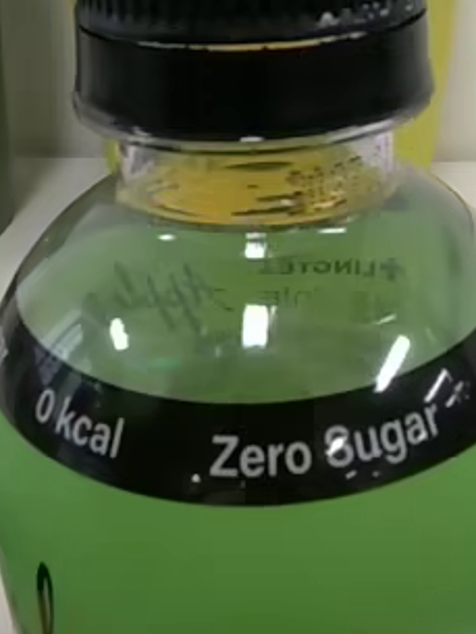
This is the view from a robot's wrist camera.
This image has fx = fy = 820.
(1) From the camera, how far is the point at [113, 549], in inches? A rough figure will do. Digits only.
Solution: 3
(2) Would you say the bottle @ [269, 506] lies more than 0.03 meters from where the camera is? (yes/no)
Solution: yes
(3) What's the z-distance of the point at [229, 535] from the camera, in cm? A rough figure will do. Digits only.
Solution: 6
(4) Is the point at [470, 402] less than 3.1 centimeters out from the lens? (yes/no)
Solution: no
